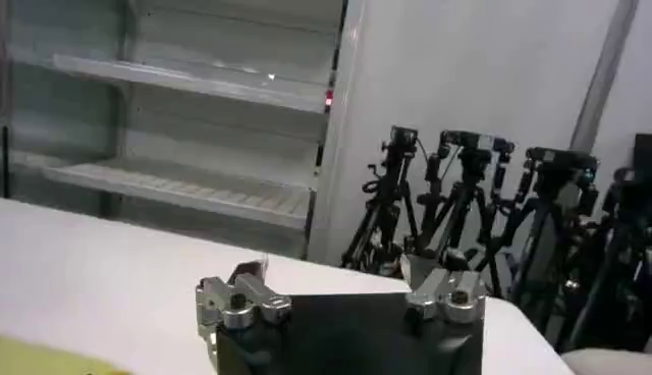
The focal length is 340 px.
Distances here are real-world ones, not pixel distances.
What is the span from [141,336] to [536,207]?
1231 millimetres

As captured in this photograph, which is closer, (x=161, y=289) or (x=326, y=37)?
(x=161, y=289)

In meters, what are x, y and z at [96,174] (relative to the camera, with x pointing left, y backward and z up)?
(0.792, -1.132, 0.065)

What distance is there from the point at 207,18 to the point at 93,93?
1.721 feet

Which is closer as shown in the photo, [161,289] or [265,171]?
[161,289]

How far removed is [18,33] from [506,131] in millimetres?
1781

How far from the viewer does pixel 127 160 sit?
139.9 cm

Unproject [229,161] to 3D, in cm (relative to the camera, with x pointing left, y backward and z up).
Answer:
(42.5, -142.8, 13.8)

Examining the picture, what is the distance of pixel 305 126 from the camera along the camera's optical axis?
1.376 meters

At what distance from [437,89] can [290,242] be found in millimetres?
914

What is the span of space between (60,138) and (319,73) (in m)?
0.965

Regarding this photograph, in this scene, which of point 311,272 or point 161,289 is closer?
point 161,289

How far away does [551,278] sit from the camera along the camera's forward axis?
1.072 metres

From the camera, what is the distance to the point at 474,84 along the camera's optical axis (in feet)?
4.773

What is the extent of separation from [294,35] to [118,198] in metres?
1.030

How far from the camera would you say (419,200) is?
43.49 inches

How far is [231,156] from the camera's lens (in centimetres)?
142.4

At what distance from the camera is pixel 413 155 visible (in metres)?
1.007

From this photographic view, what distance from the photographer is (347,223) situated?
1.534 meters

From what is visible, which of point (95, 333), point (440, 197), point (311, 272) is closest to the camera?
point (95, 333)

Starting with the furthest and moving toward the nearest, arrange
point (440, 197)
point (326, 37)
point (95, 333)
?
point (326, 37), point (440, 197), point (95, 333)

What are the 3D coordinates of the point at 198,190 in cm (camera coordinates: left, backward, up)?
(45.9, -117.0, 1.4)

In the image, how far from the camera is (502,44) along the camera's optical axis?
55.86 inches
